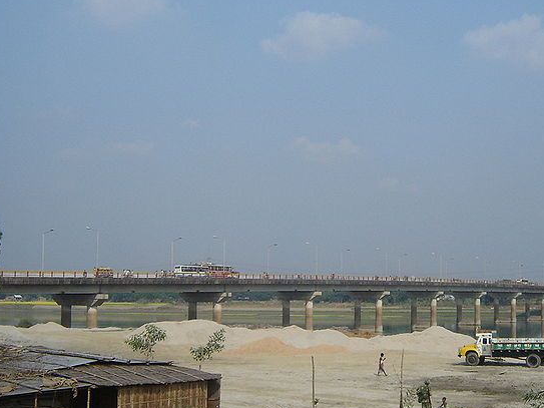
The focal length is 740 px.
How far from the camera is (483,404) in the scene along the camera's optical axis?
39.2 metres

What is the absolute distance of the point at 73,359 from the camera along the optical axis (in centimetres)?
2926

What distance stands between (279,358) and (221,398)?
28.2 metres

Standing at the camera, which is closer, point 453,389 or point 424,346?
point 453,389

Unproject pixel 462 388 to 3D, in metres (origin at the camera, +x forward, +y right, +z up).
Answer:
(45.80, 11.97, -11.61)

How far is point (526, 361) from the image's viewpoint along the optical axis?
56.4 meters

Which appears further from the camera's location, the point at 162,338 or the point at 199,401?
the point at 162,338

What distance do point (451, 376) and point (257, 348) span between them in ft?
85.0

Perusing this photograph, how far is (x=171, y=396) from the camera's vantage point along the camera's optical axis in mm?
26690

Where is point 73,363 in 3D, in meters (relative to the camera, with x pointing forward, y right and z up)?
(27.79, -7.36, -5.93)

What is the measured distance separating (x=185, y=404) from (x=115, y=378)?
288 cm

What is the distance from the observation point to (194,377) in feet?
90.0

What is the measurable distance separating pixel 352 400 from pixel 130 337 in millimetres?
37604

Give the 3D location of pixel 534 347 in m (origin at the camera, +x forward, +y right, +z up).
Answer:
(56.13, 20.30, -11.09)

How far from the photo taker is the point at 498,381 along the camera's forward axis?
48.5 m

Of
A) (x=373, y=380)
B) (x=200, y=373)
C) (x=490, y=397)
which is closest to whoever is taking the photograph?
(x=200, y=373)

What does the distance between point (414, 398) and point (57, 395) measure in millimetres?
21421

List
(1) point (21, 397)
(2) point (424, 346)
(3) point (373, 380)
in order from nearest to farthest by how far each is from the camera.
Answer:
1. (1) point (21, 397)
2. (3) point (373, 380)
3. (2) point (424, 346)

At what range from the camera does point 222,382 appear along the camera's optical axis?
4770 centimetres

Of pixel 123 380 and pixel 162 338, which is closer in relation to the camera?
pixel 123 380

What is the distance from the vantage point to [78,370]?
87.6 ft

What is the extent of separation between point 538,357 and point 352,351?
23332 mm

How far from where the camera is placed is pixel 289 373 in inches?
2154
